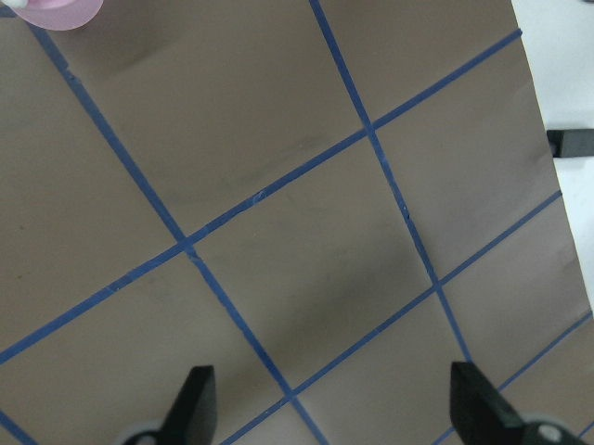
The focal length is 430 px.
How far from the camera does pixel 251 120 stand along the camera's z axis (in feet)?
1.429

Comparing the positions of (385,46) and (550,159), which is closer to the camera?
(385,46)

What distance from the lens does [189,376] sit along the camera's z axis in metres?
0.140

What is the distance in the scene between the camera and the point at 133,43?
0.382 metres

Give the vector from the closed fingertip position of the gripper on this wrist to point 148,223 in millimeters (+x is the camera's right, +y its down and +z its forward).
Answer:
(-159, -56, 262)

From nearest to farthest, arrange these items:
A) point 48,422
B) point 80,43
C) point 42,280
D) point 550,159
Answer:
point 80,43 < point 42,280 < point 48,422 < point 550,159

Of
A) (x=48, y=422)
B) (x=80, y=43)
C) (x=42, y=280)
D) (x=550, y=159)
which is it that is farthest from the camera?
(x=550, y=159)

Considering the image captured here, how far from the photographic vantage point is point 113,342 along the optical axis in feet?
1.435

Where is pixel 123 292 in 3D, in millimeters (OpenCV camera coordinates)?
(-174, 70, 429)

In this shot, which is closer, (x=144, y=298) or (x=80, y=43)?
(x=80, y=43)

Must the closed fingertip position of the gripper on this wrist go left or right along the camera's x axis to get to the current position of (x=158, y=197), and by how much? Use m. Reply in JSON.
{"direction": "left", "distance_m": 0.148}

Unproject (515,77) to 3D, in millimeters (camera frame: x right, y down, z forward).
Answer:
(272, -183, 541)

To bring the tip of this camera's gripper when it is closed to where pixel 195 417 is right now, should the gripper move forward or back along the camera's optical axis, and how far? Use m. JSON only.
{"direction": "back", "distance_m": 0.040}

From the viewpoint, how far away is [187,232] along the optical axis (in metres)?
0.438

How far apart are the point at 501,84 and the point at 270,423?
50.7 cm

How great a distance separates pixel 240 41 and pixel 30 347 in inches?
13.97

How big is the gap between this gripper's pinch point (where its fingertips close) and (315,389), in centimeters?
41.1

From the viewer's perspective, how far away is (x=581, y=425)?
0.773m

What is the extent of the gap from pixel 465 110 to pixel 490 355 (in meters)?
0.365

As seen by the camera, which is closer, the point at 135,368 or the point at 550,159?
the point at 135,368

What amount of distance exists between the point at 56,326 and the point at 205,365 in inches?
6.18

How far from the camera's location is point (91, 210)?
0.401m

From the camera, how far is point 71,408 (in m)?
0.437

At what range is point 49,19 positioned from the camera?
312 millimetres

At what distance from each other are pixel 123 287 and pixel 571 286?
0.650 m

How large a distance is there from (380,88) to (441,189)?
0.152 meters

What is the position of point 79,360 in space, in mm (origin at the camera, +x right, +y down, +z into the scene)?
(-218, 137, 429)
